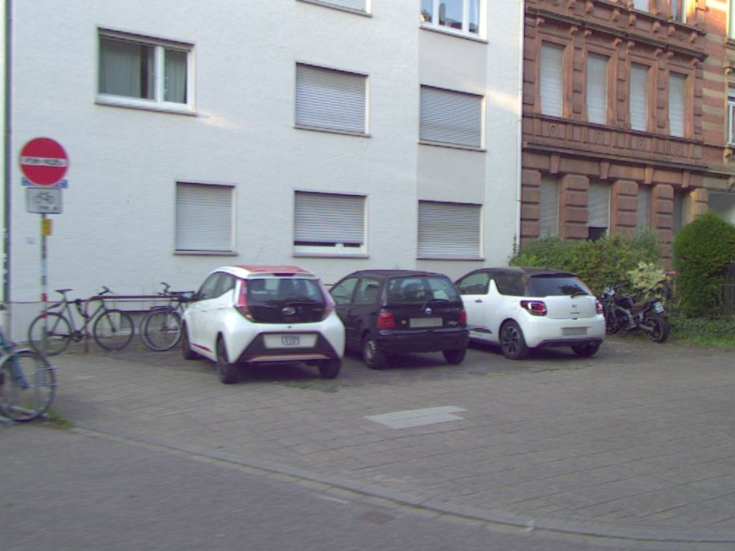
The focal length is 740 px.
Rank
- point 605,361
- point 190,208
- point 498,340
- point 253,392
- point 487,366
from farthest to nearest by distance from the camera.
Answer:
point 190,208, point 498,340, point 605,361, point 487,366, point 253,392

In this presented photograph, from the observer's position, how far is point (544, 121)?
68.9 ft

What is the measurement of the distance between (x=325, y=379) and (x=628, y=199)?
54.2 feet

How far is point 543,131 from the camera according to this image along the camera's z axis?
21.0 meters

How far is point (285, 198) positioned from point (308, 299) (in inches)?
282

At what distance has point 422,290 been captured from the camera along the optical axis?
1207 cm

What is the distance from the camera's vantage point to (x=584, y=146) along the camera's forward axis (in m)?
21.6

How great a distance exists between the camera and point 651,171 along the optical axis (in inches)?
932

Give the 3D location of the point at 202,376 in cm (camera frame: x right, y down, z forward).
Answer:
(-216, 127, 955)

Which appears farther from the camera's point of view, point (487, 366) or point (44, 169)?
point (487, 366)

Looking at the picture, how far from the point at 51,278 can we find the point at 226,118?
15.7 feet

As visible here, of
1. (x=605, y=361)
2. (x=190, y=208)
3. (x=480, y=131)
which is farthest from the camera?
(x=480, y=131)

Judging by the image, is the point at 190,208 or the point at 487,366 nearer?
the point at 487,366

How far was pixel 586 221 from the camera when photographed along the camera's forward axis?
22664 millimetres

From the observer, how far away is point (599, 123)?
2224 cm

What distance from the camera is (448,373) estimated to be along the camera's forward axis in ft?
33.4

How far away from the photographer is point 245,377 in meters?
9.43

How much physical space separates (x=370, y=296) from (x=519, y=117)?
11199 millimetres

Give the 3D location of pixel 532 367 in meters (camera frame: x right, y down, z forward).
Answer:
(2.37, 1.28, 10.87)

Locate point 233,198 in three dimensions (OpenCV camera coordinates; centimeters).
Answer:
(-287, -158, 1573)

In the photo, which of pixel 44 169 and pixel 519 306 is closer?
pixel 44 169

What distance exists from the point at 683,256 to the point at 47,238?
12.8 metres

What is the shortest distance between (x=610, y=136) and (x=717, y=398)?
14.9 metres
